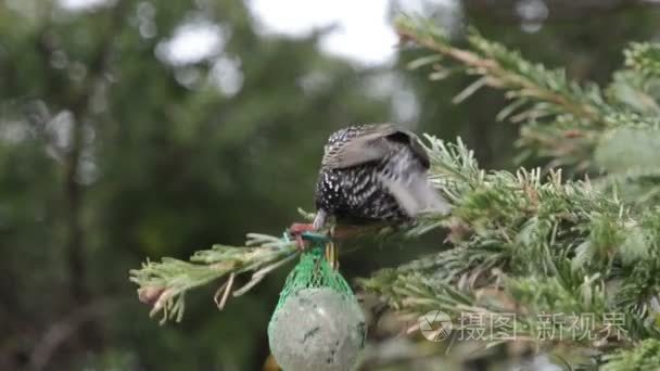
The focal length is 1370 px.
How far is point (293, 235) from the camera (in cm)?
92.1
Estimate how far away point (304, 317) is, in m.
0.91
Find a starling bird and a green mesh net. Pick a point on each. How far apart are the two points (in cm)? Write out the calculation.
Starling bird: pixel (375, 177), depth: about 96.4 cm
Green mesh net: pixel (314, 277), depth: about 94.9 cm
Gap across the image: about 8.1 cm
Depth gap = 96.4 - 94.9 = 1.5 cm
Straight-line distance = sqrt(gap across the image^2 + depth gap^2) = sqrt(8.1^2 + 1.5^2) = 8.2 cm
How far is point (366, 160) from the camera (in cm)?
97.1
